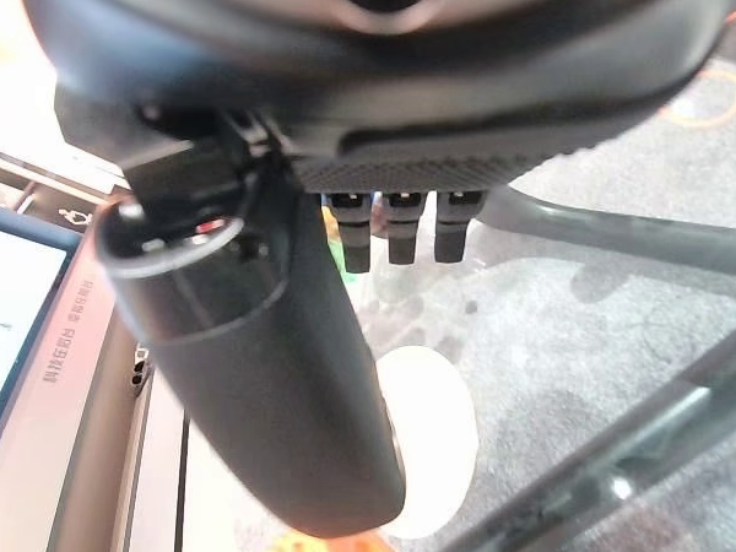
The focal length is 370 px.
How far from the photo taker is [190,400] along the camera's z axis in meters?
0.069

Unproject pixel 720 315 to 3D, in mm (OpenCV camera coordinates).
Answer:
(233, 26, 242)

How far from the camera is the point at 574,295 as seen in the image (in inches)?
12.72

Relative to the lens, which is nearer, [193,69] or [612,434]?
[193,69]

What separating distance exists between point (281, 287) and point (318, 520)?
6.8cm

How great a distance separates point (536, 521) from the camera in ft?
0.928

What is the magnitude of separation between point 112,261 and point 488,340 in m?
0.359

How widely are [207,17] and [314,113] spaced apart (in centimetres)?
1.5

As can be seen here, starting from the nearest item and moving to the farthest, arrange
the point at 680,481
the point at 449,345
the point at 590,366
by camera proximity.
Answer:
the point at 680,481 → the point at 590,366 → the point at 449,345

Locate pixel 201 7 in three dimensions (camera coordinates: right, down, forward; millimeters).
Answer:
(-18, -29, 41)

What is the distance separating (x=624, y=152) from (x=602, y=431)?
0.785ft

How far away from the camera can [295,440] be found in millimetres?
78

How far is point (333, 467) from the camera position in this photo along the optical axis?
8.7 centimetres

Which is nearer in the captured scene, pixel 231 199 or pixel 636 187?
pixel 231 199

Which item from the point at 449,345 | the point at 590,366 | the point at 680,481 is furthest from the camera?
the point at 449,345

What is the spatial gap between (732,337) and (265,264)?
306 millimetres

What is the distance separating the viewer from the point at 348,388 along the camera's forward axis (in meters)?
0.081

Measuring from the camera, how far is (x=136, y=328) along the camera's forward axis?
2.42 inches

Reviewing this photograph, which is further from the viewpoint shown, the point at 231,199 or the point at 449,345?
the point at 449,345

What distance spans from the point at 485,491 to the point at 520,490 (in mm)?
31

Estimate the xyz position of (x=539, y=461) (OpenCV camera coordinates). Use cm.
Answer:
(13.9, 15.2, 29.5)

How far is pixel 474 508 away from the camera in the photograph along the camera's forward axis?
320 mm

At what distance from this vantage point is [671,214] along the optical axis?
289mm
